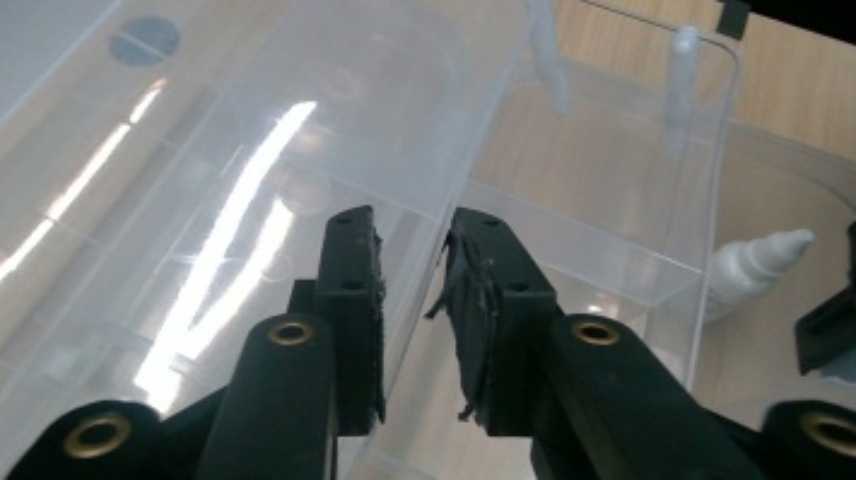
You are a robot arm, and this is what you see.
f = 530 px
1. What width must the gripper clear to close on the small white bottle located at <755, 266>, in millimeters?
Side to side, the width of the small white bottle located at <755, 266> is about 26 mm.
